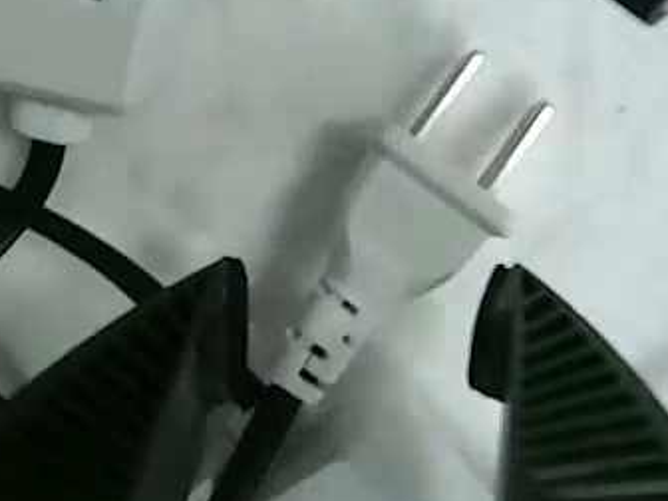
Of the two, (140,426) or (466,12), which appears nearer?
(140,426)

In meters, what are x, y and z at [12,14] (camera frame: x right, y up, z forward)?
(-0.046, 0.034, 0.126)

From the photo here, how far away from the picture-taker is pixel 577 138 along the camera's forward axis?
0.14 metres

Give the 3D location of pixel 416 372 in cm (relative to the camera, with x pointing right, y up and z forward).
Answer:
(1.3, -1.9, 14.8)

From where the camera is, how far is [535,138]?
0.14m

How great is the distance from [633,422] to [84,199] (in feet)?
0.28

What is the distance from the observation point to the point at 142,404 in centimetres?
10.2

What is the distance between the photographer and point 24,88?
0.428 feet

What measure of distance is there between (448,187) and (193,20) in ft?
0.15

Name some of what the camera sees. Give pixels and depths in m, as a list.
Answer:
- white two-prong plug [430,207]: 0.131 m

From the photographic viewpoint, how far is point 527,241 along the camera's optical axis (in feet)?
0.46

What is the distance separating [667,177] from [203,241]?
0.07 metres

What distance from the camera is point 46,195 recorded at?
0.14 metres

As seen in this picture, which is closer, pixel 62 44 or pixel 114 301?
pixel 62 44

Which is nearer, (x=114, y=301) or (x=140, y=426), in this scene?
(x=140, y=426)

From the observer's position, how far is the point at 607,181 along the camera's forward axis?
13.9 cm

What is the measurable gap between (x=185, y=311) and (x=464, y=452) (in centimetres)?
5.7

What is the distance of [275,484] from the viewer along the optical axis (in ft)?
0.51
